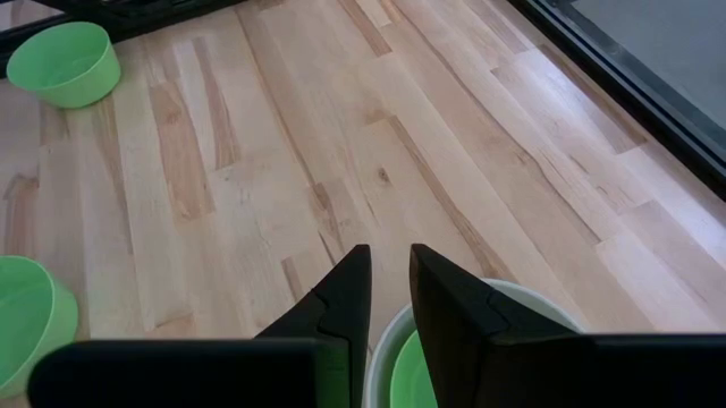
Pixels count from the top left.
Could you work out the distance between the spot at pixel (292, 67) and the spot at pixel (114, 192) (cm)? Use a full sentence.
As the crow flies, the spot at pixel (292, 67) to the spot at pixel (114, 192) is 25.4 cm.
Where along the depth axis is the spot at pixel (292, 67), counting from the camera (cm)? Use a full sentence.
From the viewpoint of this photo, the spot at pixel (292, 67) is 47.3 cm away.
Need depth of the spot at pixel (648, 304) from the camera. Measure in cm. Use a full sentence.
Seen from the camera, the spot at pixel (648, 304) lies at a depth of 30.7 cm.
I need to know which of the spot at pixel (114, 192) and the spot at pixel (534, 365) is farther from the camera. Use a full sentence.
Between the spot at pixel (114, 192) and the spot at pixel (534, 365), the object deeper in the scene is the spot at pixel (114, 192).
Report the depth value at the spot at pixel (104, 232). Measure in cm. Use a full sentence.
The range from the camera to the spot at pixel (104, 232) is 37.5 cm.
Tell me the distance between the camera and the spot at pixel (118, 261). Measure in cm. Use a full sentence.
In this image, the depth of the spot at pixel (118, 261) is roughly 35.9 cm.
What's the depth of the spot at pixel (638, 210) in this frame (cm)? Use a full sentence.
The distance between the lens and the spot at pixel (638, 210) is 34.8 cm.
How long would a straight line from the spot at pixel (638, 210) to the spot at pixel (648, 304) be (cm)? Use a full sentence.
The spot at pixel (638, 210) and the spot at pixel (648, 304) sit about 9.1 cm from each other.
